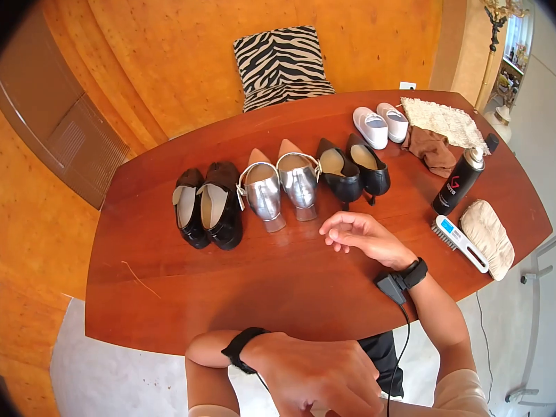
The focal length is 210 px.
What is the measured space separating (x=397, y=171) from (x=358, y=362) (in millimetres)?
481

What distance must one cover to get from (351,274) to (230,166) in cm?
39.6

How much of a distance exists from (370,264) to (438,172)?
1.045 feet

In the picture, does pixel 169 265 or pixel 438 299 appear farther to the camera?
pixel 169 265

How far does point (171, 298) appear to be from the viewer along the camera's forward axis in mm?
421

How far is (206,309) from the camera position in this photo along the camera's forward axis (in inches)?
15.73

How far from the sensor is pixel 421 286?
0.911 ft

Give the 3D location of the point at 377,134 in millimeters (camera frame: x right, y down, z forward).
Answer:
(256, -196, 491)

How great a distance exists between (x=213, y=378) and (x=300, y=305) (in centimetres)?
21.3

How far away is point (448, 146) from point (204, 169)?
2.475 ft

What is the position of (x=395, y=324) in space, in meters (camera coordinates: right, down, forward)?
(0.242, 0.238, 0.346)

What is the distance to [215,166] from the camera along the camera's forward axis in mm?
557

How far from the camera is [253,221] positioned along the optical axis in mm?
488

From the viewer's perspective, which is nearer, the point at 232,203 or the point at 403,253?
the point at 403,253

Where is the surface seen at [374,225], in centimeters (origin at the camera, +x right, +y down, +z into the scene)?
(15.5, 2.6, 31.8)

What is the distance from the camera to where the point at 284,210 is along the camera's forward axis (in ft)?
1.565

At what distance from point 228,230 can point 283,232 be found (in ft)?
0.460

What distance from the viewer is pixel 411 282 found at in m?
0.277

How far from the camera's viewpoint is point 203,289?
0.422 m

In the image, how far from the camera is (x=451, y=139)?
0.485 metres
